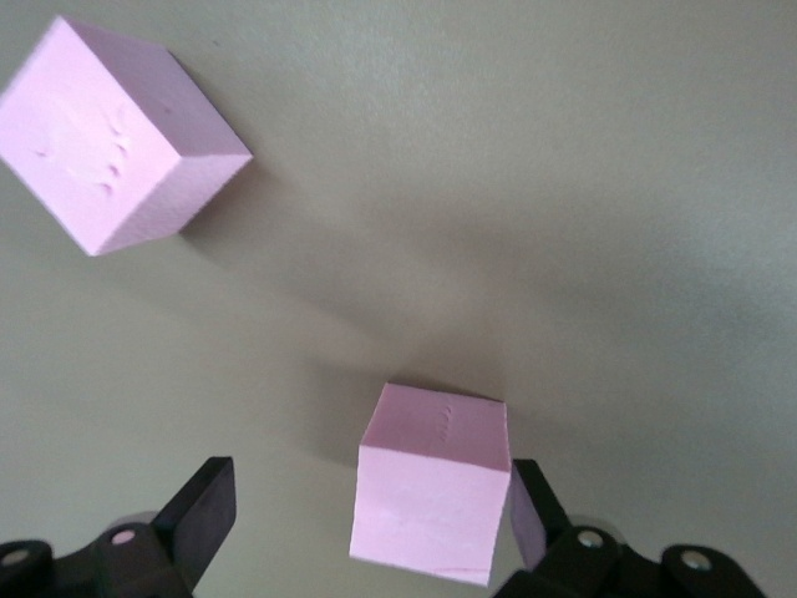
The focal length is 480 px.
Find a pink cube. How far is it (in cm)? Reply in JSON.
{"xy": [430, 486], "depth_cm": 20.1}
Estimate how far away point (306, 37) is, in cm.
21.2
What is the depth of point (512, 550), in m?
0.276
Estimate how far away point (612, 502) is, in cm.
25.7
